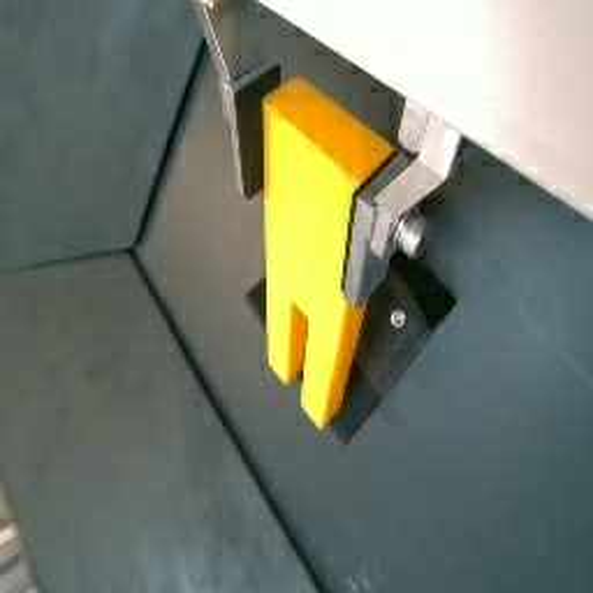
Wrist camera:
Query: 20 cm — is the spot at (59, 181) closer than that to the camera? True or false?
Result: false
Query: Taking 82 cm as the threshold, is the spot at (253, 540) beyond it from the camera? True or false?
Result: false
Query: For my depth test, please say which of the spot at (438, 142) and the spot at (140, 522) is the farther object.
Result: the spot at (140, 522)
Query: Let me know the depth of the spot at (126, 434).
Result: 37 cm
Query: depth of the spot at (133, 126)
Result: 37 cm
